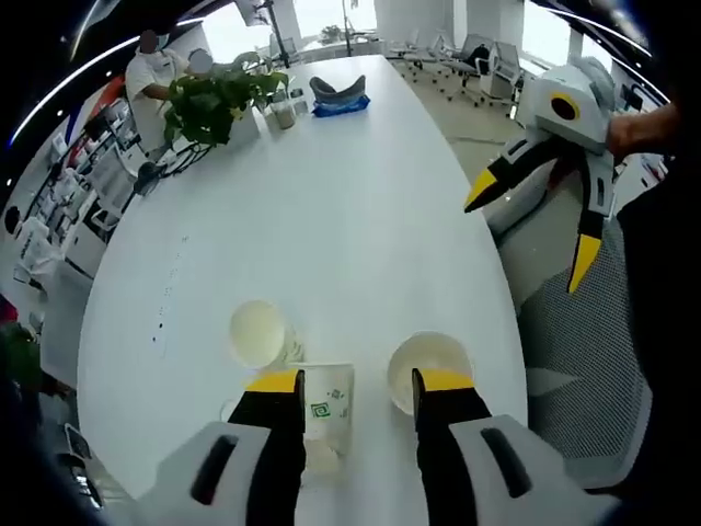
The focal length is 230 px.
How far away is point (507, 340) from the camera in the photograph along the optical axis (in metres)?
0.249

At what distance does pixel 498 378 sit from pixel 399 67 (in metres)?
4.938

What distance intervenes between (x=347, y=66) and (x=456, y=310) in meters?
1.414

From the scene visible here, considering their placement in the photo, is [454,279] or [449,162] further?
[449,162]

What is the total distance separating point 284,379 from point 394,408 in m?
0.197

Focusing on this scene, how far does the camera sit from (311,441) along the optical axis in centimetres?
17.6

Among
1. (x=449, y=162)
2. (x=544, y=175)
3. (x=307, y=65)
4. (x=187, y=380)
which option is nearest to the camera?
(x=544, y=175)

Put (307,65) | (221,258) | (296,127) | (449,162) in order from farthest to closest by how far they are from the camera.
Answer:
(307,65) > (296,127) > (449,162) > (221,258)

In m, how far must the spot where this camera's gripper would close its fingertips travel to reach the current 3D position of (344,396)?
0.115

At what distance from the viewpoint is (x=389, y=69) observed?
34.75 inches

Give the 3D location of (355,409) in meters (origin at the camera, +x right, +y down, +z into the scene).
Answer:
(-0.002, 0.174, 0.234)

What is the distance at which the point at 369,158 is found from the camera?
0.457m

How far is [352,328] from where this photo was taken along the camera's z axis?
287 millimetres

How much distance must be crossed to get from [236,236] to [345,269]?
227 millimetres

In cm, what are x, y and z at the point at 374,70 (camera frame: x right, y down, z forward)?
(8.8, -97.4, 88.1)

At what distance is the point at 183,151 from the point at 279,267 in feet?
2.755

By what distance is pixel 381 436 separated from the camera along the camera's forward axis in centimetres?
21.3

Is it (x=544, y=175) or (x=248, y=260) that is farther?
(x=248, y=260)

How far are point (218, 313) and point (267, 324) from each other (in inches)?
6.45

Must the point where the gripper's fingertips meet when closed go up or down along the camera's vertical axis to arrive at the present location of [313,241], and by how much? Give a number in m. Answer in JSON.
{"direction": "up", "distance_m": 0.083}

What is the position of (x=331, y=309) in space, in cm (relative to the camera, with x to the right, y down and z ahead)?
(-3.4, 6.3, 30.3)

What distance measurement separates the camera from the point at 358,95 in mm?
561

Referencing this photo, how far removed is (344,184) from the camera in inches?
16.61

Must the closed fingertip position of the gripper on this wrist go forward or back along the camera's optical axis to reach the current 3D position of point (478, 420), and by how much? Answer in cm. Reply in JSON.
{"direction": "back", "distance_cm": 6.6}

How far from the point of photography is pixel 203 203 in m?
0.465

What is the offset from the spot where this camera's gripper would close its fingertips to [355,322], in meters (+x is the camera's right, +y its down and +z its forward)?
(0.001, 0.027, 0.166)
